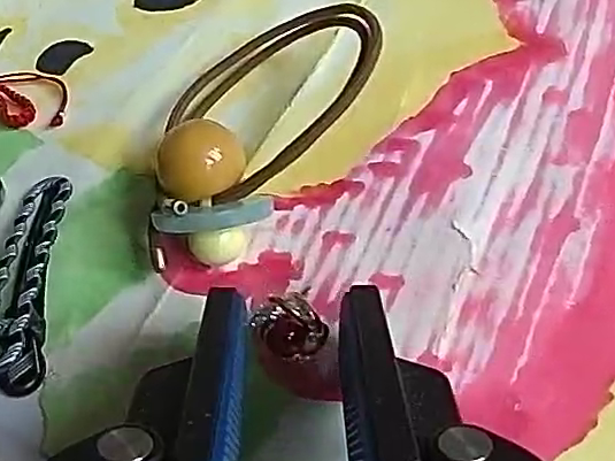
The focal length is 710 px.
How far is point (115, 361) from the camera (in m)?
0.14
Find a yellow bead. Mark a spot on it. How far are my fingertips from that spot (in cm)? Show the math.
Where the fingertips would meet: pixel (287, 324), depth ≈ 12.9 cm
Yellow bead: pixel (202, 155), depth ≈ 14.2 cm
Ahead = object depth − fingertip depth = 14.2 − 12.9 = 1.3 cm
Right of the fingertips ≈ -1.7 cm
Down from the fingertips ≈ -3.1 cm
Distance = √(ahead² + right² + down²) = √(1.3² + (-1.7)² + (-3.1)²) = 3.8 cm
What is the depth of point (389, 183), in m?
0.15
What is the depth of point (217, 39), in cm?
20.2
